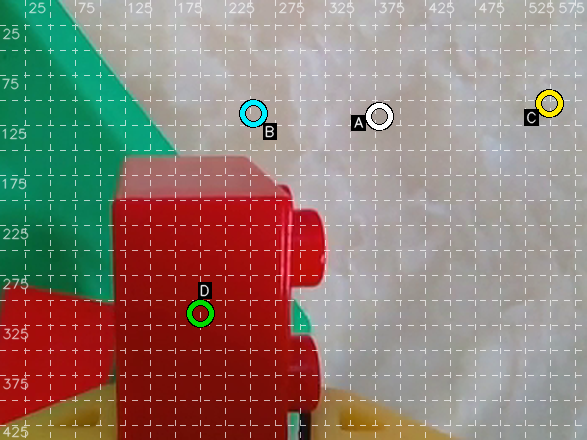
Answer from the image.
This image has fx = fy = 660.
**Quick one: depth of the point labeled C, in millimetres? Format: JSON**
{"value_mm": 344}

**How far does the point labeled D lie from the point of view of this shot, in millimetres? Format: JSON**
{"value_mm": 70}

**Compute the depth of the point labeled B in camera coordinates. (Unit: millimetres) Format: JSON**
{"value_mm": 253}

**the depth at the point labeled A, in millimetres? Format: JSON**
{"value_mm": 286}

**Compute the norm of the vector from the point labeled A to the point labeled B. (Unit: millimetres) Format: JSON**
{"value_mm": 61}

